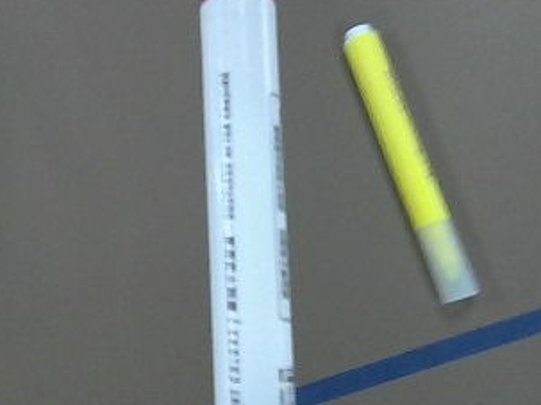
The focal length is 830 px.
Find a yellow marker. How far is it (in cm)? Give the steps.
Position in the image: (454, 277)
Edges: (354, 26), (462, 298)
Size in the image = √((462 - 354)² + (298 - 26)²) = 293 px
Real size ≈ 13.3 cm
Distance = focal length × real size / size in the image = 830 × 13.3 / 293 = 37.7 cm
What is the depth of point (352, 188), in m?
0.378
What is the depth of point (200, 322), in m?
0.380
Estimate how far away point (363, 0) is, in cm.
39.0
